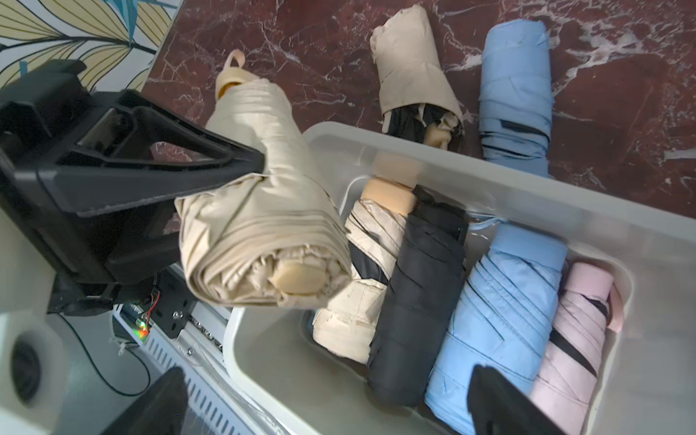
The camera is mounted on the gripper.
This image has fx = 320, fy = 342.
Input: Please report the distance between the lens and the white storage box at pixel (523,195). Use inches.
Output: 8.6 inches
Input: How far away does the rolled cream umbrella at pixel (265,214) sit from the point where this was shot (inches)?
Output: 4.8 inches
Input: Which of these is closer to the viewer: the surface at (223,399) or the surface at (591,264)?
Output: the surface at (591,264)
